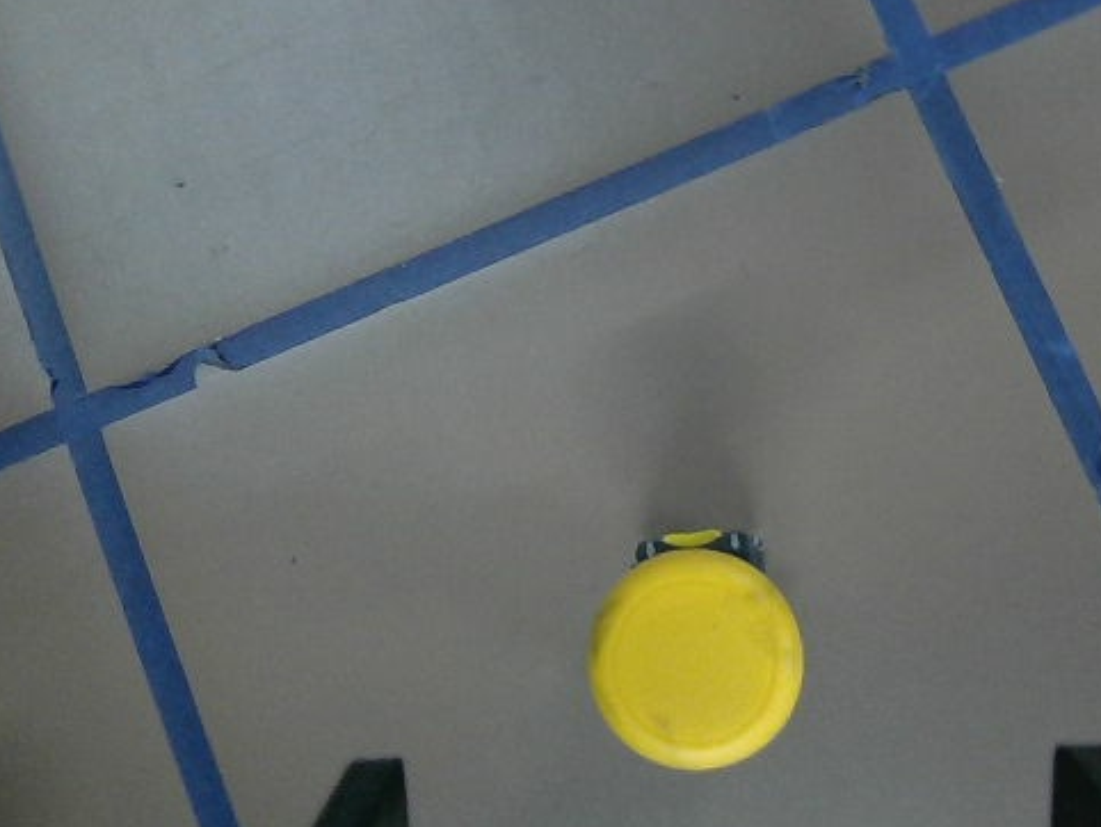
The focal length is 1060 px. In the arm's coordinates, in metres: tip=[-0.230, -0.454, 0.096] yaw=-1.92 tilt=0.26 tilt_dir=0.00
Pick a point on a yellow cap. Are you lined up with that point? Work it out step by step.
Yellow cap: at (697, 640)
Where the gripper would land: (729, 750)
Error right in the image ≈ -0.005 m
Error up in the image ≈ 0.019 m
Image right, in the arm's axes = (cos(yaw), sin(yaw)) = (cos(-1.92), sin(-1.92)) = (-0.342, -0.940)
Image up, in the arm's axes = (-sin(yaw), cos(yaw)) = (0.940, -0.342)
Move = error right × image right + error up × image up = -0.005 × (-0.342, -0.940) + 0.019 × (0.940, -0.342) = (0.020, -0.002) m
New position = tip + move = (-0.230, -0.454) + (0.020, -0.002) = (-0.210, -0.456) m
Length of the move = √(0.020² + (-0.002)²) = 0.02010 m
Lined up (within 0.02 m)? 0.02010 ≥ 0.02, so no
